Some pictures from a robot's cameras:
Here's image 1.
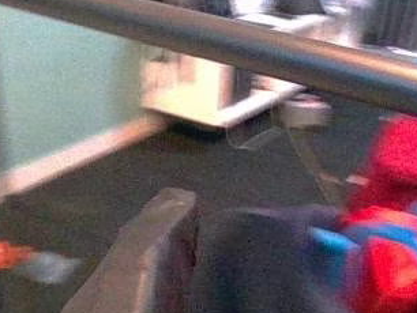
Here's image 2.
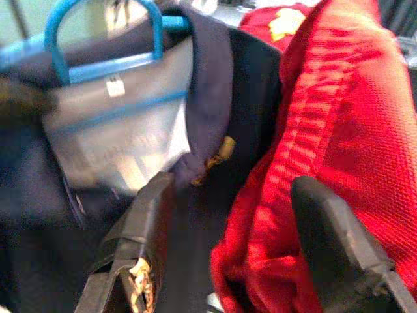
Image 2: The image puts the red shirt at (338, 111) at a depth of 5.5 inches.
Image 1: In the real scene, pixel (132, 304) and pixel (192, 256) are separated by 0.8 inches, point to point.
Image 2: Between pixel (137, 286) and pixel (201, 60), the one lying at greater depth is pixel (201, 60).
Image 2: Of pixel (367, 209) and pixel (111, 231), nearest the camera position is pixel (111, 231).
